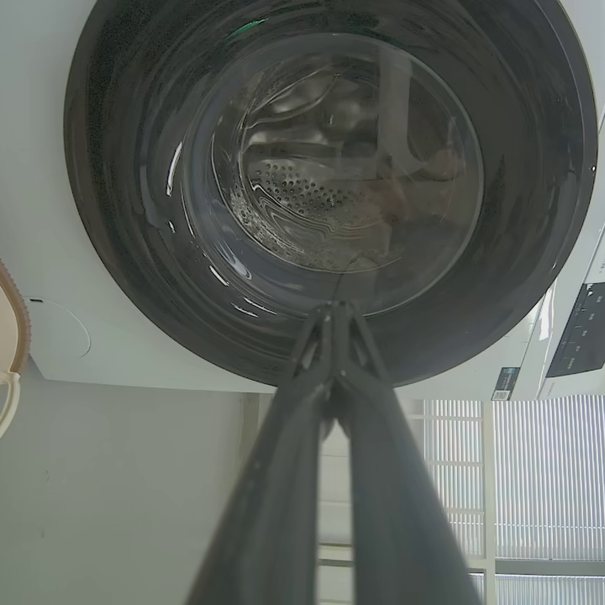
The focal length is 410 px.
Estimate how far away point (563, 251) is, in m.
0.409
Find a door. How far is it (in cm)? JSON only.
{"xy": [144, 251], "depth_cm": 44.2}
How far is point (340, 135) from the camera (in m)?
0.446
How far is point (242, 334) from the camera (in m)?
0.502
